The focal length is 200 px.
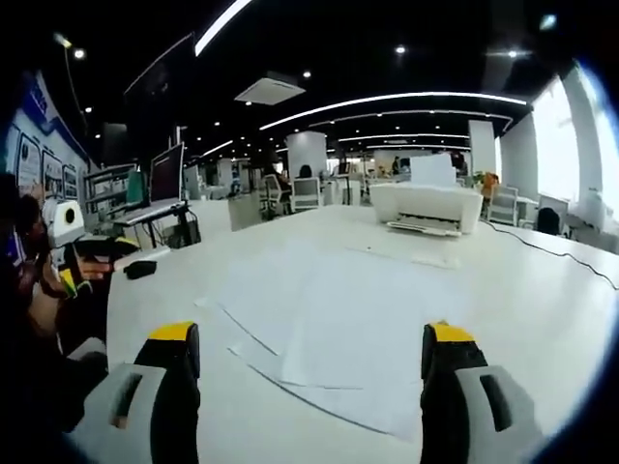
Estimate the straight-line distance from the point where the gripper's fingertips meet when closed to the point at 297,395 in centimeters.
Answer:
10.9

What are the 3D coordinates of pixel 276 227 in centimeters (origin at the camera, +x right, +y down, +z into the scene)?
(-13.1, -2.4, 77.9)

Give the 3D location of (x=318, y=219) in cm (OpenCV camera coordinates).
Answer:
(3.7, -5.9, 86.4)

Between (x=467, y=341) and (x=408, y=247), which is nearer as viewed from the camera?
(x=467, y=341)

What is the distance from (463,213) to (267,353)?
0.68m

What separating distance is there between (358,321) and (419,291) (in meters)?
0.13

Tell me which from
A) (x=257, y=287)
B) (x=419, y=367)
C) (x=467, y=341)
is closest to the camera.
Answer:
(x=467, y=341)

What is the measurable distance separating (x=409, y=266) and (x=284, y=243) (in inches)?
13.97

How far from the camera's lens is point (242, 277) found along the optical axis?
15.75 inches

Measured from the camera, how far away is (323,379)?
17.1 centimetres

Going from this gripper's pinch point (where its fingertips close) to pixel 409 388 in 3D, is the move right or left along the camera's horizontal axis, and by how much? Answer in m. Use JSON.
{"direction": "right", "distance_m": 0.089}

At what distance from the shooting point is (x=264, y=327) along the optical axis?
257 millimetres

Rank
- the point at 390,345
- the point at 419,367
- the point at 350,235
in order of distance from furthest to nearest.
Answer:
the point at 350,235, the point at 390,345, the point at 419,367

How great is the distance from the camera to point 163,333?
72 mm

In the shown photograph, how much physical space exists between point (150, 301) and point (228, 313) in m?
0.19

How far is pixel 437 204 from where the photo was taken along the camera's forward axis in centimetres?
60.8

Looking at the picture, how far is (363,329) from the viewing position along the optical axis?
0.794ft

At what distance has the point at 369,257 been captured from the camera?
46.1 centimetres

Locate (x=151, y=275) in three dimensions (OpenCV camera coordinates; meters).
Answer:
(-0.403, 0.107, 0.393)

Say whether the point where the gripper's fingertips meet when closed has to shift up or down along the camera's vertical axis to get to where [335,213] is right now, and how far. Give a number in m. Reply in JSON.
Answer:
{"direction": "up", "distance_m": 0.156}

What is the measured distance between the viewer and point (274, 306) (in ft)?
0.99

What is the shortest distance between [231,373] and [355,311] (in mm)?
191

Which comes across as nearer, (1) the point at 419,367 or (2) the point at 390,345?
(1) the point at 419,367

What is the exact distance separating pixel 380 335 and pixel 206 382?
0.22 m

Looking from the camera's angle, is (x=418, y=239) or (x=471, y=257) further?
(x=418, y=239)

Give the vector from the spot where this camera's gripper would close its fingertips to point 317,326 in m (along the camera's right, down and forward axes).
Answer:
(-0.001, 0.070, 0.128)

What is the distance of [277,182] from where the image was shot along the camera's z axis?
3659 mm
